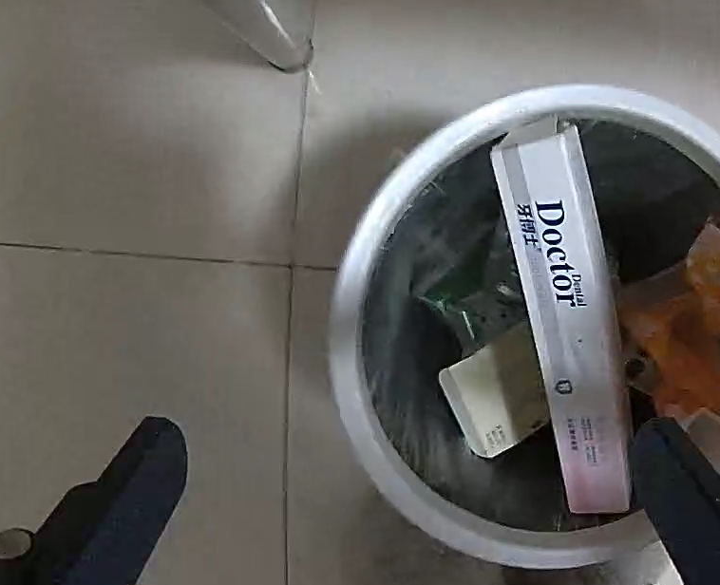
Question: What's the z-distance of point (228, 426) from the camera, in cm? Tell me briefly.
Answer: 43.6 cm or so.

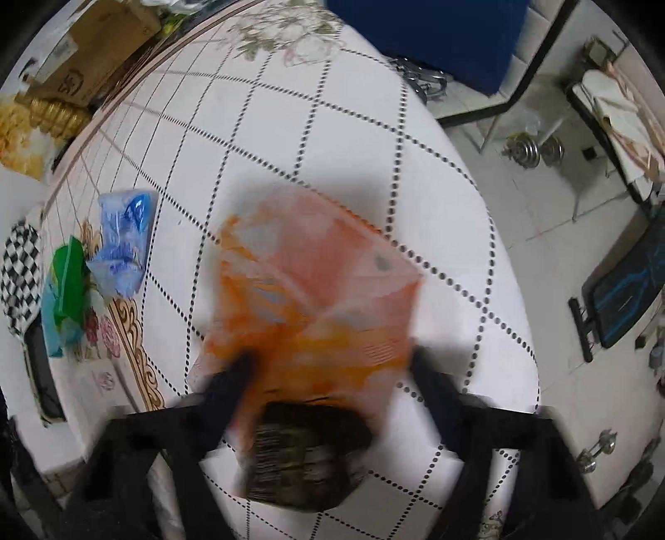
Question: What's the z-distance of the blue bag @ (123, 245) from the camera, in cm? Tell me briefly.
Answer: 15.5 cm or so.

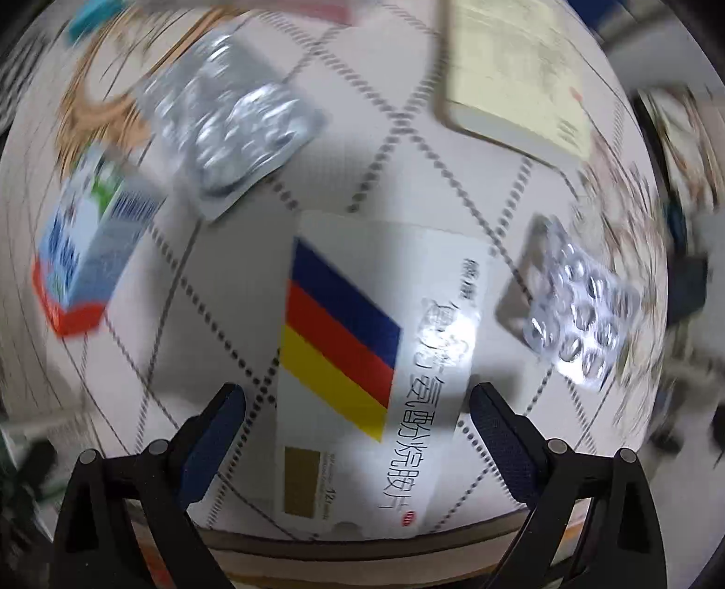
Question: What's the z-distance of the white medicine box @ (373, 362) from the camera, in cm? Tell me briefly.
Answer: 8.9 cm or so.

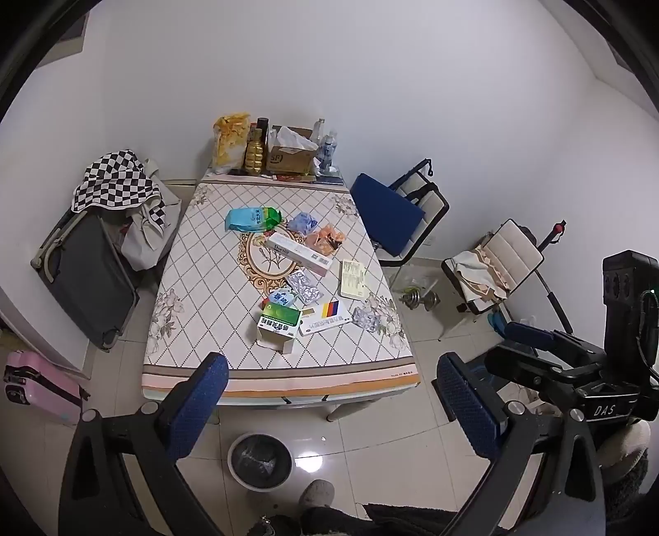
Question: What's the z-distance of the patterned tablecloth @ (197, 288) from the camera, in cm? Tell me briefly.
Answer: 63.7 cm or so.

